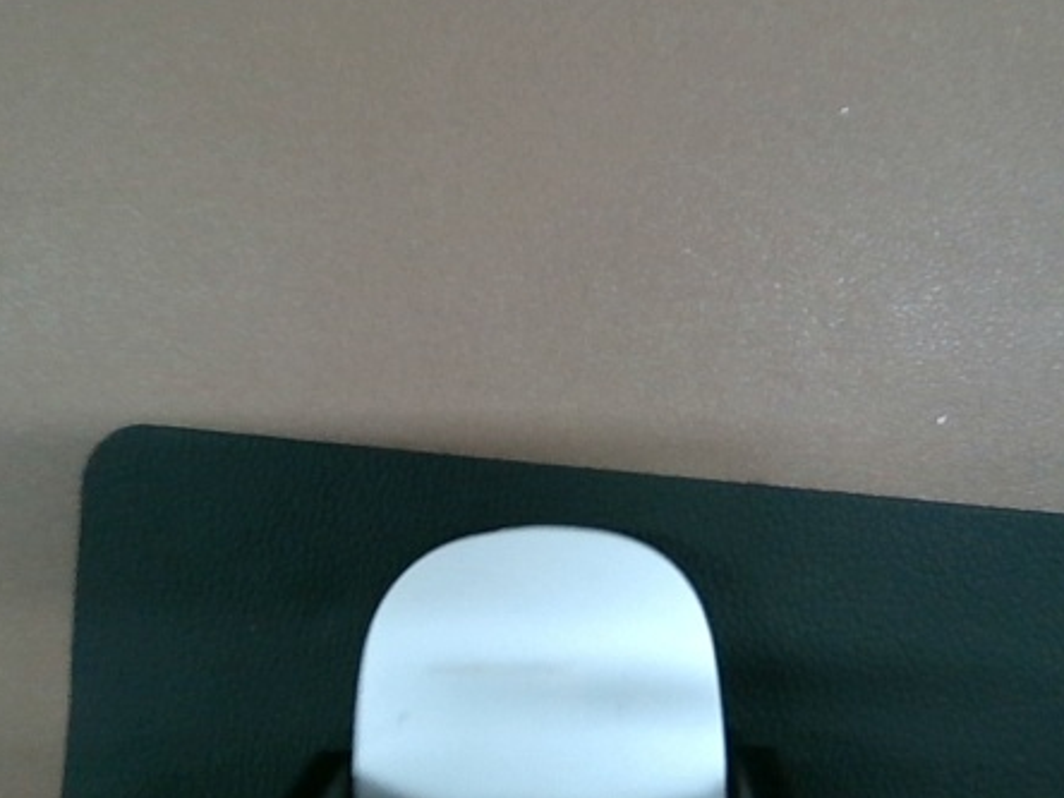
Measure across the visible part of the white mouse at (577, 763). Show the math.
Physical size ≈ 5.8 cm
Endpoints: (353, 763), (727, 763)
Size in the image = 727 - 353 = 374 px
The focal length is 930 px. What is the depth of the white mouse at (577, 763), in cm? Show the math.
Depth = focal length × physical size / size in the image = 930 × 5.8 / 374 = 14.4 cm
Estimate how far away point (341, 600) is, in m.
0.160
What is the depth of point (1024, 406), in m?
0.154
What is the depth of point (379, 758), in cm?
14.4
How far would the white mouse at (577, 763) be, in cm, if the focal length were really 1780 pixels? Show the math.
Depth = focal length × physical size / size in the image = 1780 × 5.8 / 374 = 27.6 cm
